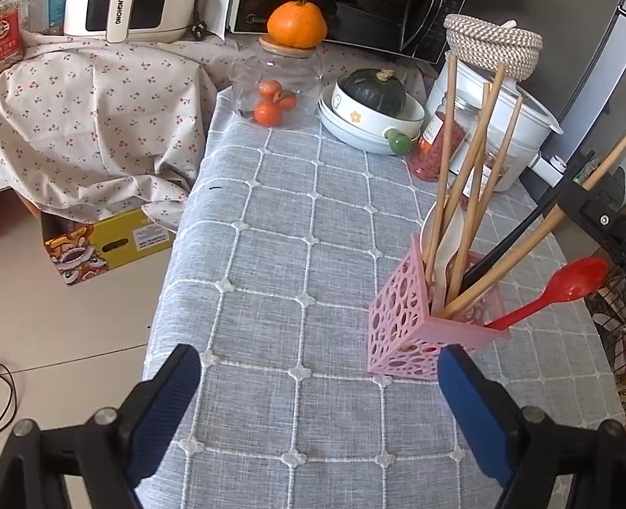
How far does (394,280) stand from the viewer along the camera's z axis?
0.823 feet

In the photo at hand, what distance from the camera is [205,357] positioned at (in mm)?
229

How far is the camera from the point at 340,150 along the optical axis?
1.486 feet

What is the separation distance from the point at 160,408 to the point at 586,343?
0.53 m

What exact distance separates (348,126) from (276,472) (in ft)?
1.38

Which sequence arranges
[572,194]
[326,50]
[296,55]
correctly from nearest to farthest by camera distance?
[572,194] < [296,55] < [326,50]

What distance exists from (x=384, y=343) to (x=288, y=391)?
0.268 ft

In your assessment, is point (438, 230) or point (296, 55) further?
point (296, 55)

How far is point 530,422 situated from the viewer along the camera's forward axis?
6.3 centimetres

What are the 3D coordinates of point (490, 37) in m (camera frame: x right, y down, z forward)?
(0.259, -0.321, 0.342)

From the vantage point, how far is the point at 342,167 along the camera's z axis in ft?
1.40

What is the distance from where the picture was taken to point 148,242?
585 mm

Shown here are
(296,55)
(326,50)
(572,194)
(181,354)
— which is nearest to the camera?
(181,354)

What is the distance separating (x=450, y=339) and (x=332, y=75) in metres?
0.55

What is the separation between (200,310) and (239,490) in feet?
0.48

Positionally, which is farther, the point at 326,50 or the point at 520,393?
the point at 326,50

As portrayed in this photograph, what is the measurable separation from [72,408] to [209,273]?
420 millimetres

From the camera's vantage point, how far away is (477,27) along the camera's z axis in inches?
13.52

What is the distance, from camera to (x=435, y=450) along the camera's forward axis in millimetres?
219

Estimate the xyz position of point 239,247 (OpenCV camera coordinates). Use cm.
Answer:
(-6.9, -0.7, 30.2)

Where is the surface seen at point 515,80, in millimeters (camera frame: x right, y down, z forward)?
(337, -294, 406)

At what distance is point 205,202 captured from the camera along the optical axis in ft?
1.09

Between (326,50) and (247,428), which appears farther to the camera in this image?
(326,50)
